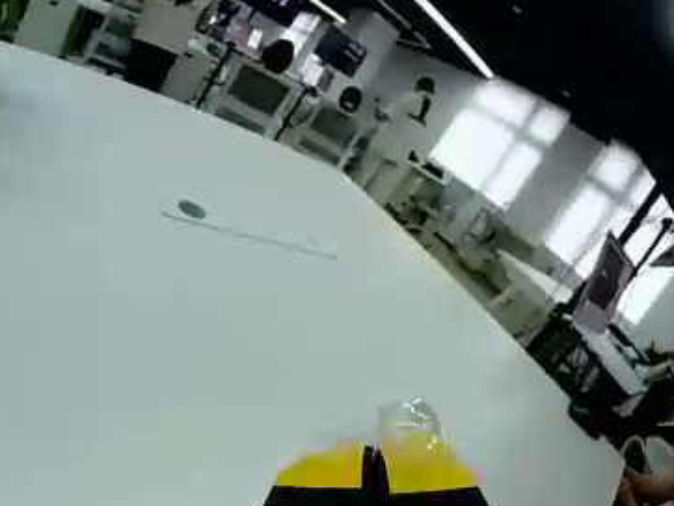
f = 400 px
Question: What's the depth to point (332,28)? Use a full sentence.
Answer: The distance from the camera to point (332,28) comes out to 10.7 ft.

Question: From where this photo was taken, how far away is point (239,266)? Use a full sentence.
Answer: In camera coordinates, point (239,266) has a depth of 1.5 ft.

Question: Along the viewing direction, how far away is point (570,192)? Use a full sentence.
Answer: The photo places point (570,192) at a depth of 14.3 ft.

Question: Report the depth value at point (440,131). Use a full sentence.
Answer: From where the picture was taken, point (440,131) is about 18.5 ft away.

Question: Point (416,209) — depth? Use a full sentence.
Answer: From the lens, point (416,209) is about 15.8 ft away.

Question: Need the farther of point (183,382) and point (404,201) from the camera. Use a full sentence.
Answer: Given point (183,382) and point (404,201), the farther one from the lens is point (404,201).

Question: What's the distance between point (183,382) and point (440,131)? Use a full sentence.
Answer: Point (183,382) and point (440,131) are 19.5 ft apart.

